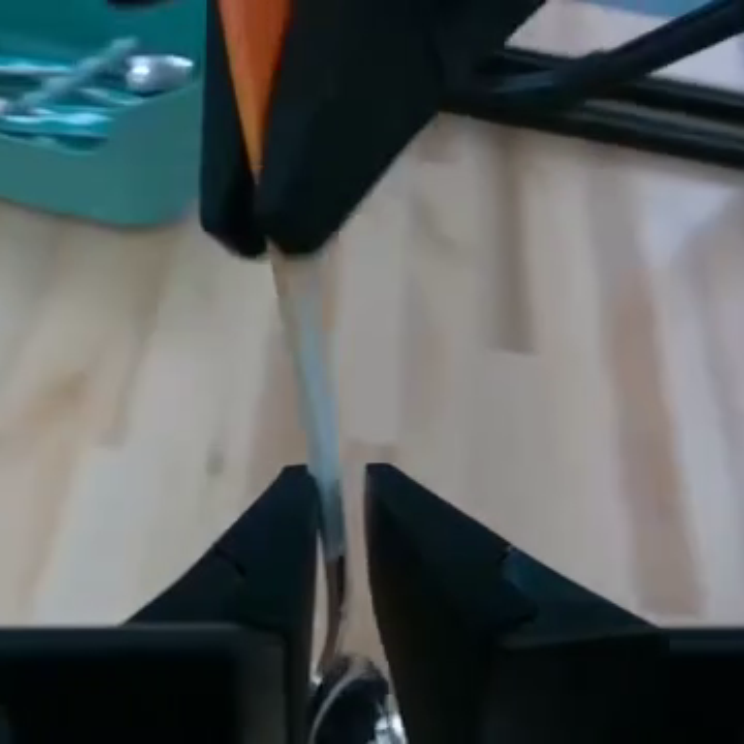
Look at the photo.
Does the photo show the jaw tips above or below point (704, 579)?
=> above
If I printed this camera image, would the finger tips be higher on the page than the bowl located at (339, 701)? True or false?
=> true
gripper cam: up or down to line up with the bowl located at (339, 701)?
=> down
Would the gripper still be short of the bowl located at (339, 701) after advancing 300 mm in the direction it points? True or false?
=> false
